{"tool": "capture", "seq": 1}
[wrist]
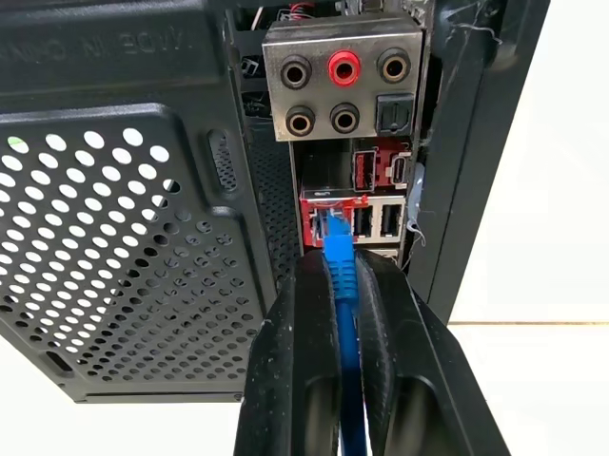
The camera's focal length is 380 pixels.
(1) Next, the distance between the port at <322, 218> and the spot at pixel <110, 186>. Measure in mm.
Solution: 63 millimetres
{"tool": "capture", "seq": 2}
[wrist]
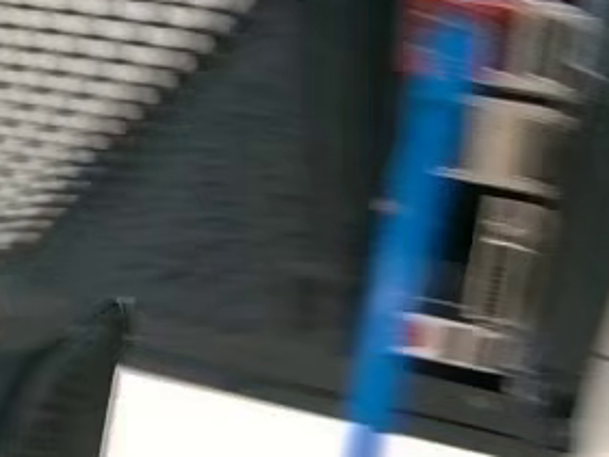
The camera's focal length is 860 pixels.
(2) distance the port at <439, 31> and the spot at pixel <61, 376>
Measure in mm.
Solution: 117 millimetres
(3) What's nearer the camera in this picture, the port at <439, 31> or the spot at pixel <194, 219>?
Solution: the port at <439, 31>
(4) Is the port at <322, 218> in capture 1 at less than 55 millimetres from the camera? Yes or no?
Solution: no
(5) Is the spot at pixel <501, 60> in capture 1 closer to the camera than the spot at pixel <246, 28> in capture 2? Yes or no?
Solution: yes
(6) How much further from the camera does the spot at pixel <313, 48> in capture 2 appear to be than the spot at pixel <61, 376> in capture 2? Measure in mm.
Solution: 104 millimetres
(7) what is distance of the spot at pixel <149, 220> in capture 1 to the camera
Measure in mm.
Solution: 116 millimetres
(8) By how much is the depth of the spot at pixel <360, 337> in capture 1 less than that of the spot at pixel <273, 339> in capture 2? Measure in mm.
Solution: 163 millimetres
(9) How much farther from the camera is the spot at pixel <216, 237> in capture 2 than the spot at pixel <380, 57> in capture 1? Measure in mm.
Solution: 140 millimetres
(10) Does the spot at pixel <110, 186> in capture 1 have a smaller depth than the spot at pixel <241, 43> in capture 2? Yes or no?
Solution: yes
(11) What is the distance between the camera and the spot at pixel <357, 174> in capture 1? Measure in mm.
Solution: 109 millimetres
